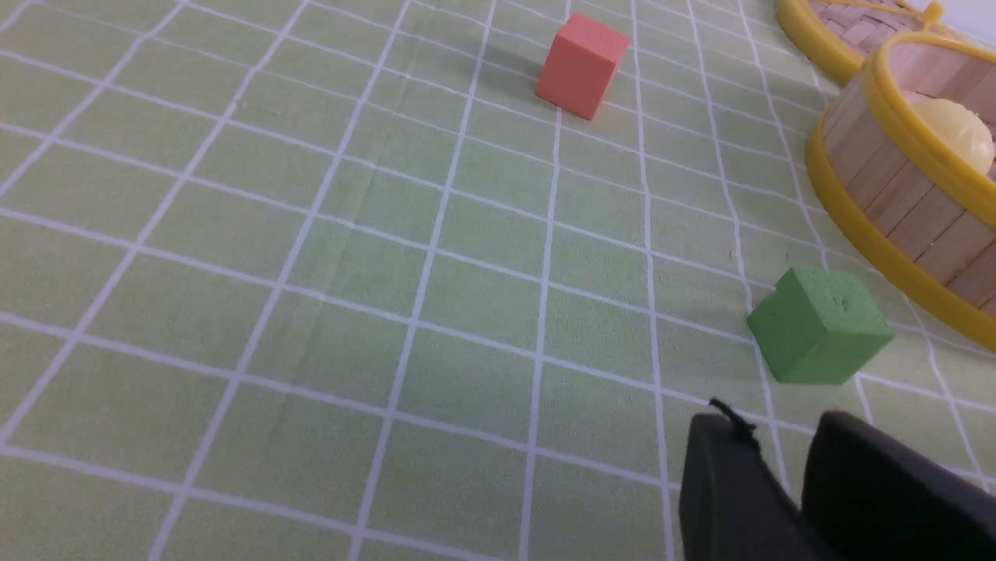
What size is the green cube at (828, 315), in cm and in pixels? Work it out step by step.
Physical size ≈ 5.1 cm
Endpoints: (770, 368), (863, 284)
Size in the image = √((863 − 770)² + (368 − 284)²) = 125 px
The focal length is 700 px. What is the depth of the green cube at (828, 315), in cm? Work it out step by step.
Depth = focal length × physical size ÷ size in the image = 700 × 5.1 ÷ 125 = 28.6 cm
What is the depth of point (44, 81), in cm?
27.7
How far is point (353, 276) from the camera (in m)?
0.26
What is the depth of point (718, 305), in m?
0.31
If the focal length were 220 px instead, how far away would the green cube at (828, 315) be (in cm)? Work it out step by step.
Depth = focal length × physical size ÷ size in the image = 220 × 5.1 ÷ 125 = 9.0 cm
